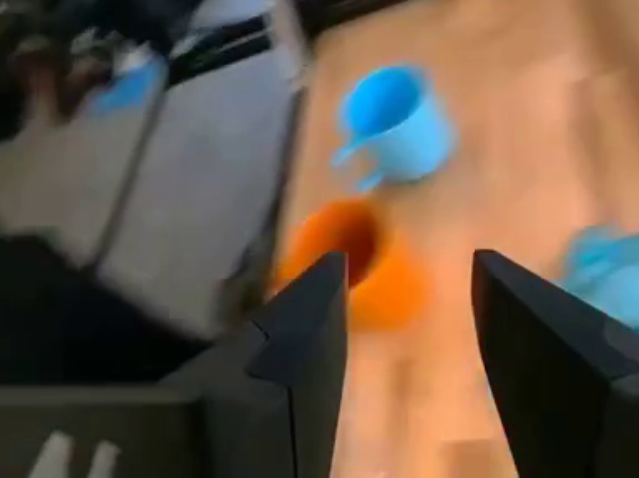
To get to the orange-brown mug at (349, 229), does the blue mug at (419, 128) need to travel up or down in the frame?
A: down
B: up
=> A: down
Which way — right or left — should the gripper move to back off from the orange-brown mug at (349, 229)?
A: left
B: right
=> B: right
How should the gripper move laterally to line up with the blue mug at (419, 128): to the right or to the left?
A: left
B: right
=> B: right
